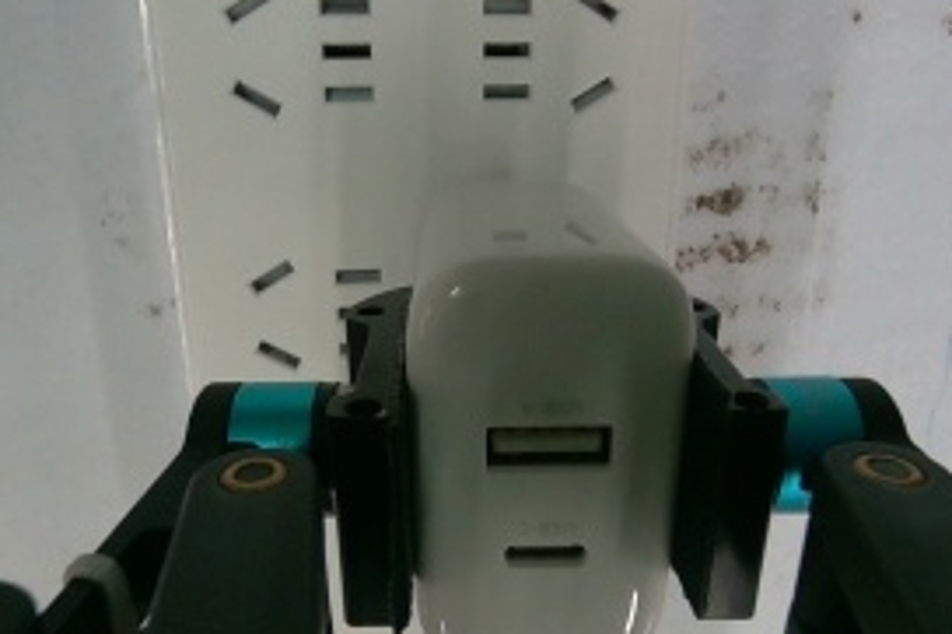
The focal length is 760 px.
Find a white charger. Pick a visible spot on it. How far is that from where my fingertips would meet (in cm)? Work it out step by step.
Where the fingertips would meet: pixel (510, 397), depth ≈ 11.2 cm
White charger: pixel (551, 317), depth ≈ 8.3 cm
Ahead = object depth - fingertip depth = 8.3 - 11.2 = -2.9 cm
Right of the fingertips ≈ 0.2 cm
Down from the fingertips ≈ -1.0 cm
Distance = √(ahead² + right² + down²) = √((-2.9)² + 0.2² + (-1.0)²) = 3.1 cm
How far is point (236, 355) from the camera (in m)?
0.131
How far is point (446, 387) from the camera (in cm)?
8.5
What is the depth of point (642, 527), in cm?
9.2
